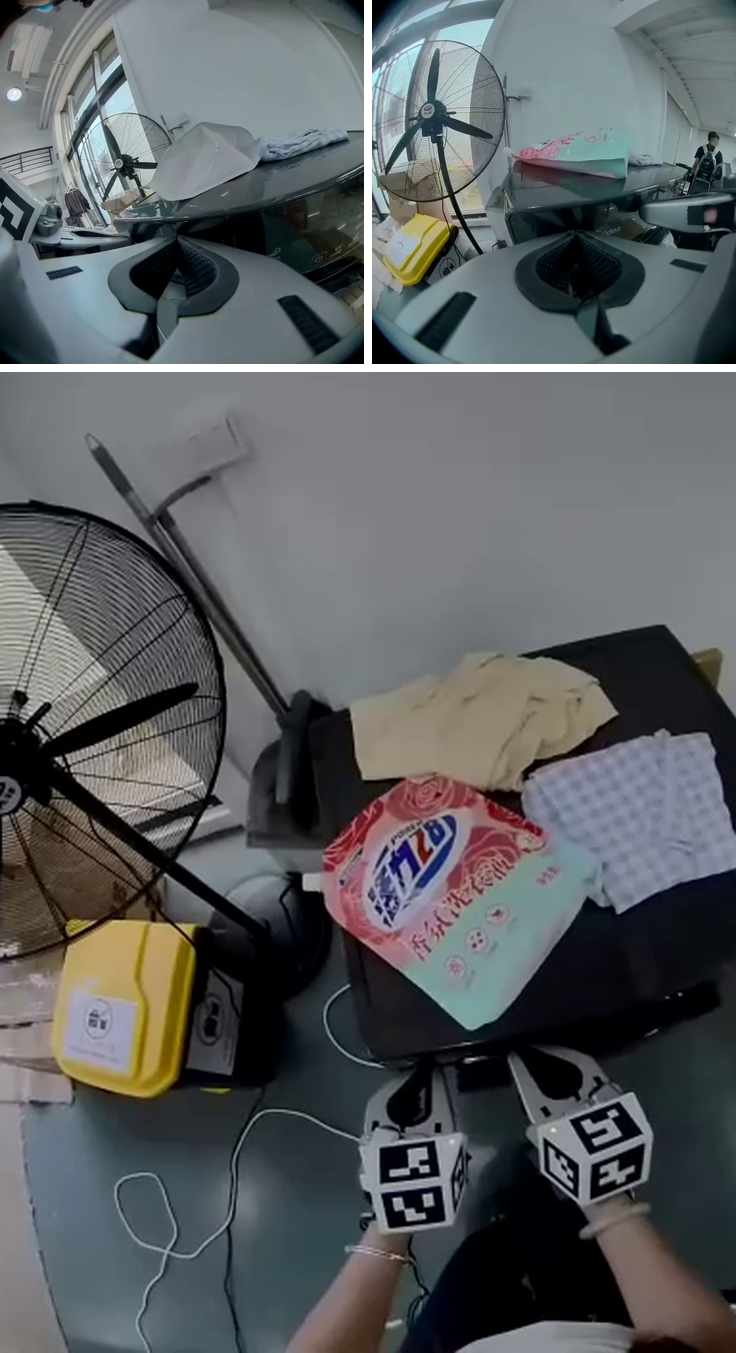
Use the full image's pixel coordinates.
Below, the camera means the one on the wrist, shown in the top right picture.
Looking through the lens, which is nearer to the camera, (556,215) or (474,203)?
(556,215)

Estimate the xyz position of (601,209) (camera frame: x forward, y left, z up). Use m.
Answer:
(0.109, -0.052, -0.031)

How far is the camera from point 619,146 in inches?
4.52

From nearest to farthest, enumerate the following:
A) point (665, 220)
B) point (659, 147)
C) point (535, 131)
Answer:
1. point (665, 220)
2. point (535, 131)
3. point (659, 147)

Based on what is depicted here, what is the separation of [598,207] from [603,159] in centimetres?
5.7

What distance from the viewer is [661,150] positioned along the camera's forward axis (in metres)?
1.20

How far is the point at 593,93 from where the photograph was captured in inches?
26.94

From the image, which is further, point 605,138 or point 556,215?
point 605,138

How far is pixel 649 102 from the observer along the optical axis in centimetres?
84.6

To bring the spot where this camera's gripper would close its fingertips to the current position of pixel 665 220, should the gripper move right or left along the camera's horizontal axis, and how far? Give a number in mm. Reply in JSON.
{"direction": "right", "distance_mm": 84}

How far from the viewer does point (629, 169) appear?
0.636 ft

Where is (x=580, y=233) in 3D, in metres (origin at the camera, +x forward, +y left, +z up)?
(0.095, -0.025, -0.050)

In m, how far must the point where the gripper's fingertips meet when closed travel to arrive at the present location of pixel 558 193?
0.05

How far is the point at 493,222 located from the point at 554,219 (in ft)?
3.00

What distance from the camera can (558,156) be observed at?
6.42 inches

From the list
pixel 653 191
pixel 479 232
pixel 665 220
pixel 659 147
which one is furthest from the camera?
pixel 659 147

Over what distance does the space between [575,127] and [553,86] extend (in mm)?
346

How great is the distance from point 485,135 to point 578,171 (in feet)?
1.89

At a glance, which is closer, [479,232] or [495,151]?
[495,151]

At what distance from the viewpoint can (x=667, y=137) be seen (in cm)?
139.7

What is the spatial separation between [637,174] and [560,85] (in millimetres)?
834

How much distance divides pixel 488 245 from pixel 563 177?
1.09 meters

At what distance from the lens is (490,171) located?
0.69m

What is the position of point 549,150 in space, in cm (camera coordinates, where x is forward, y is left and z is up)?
(18.1, 0.9, 5.4)

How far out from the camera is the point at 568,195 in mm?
112

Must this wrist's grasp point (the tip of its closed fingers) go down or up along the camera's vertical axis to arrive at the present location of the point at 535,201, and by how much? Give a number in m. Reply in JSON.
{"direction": "up", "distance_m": 0.033}

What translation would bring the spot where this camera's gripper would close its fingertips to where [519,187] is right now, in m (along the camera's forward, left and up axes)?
(0.025, 0.069, 0.046)
